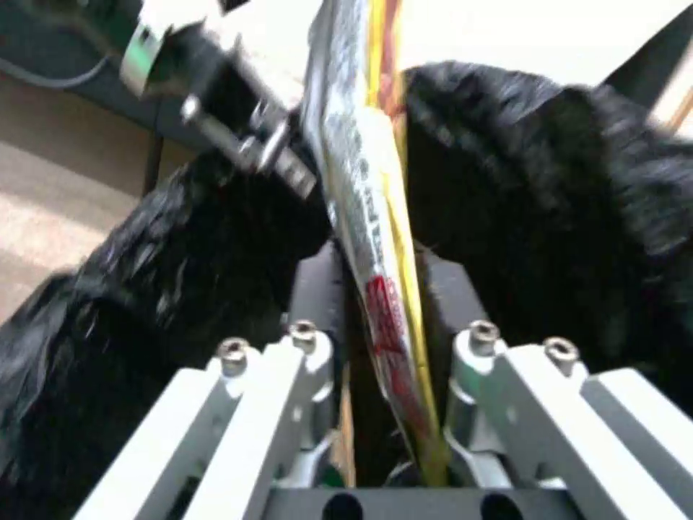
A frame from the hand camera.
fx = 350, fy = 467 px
Q1. how much behind the point at x=11, y=264 is the point at x=640, y=40
(in centimetres) No need to be exact. Use a full sentence.
A1. The point at x=640, y=40 is farther from the camera than the point at x=11, y=264 by 19 cm.

